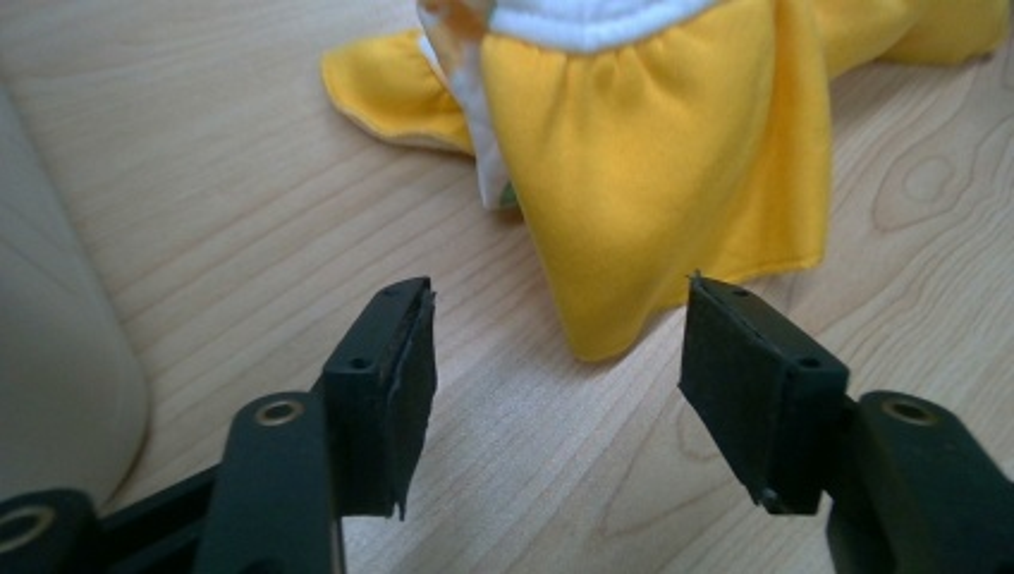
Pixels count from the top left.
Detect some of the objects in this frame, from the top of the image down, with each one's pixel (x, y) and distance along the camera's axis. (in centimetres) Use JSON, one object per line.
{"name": "yellow cloth", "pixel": [701, 142], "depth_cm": 12.1}
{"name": "white plastic container", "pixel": [72, 388], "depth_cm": 9.9}

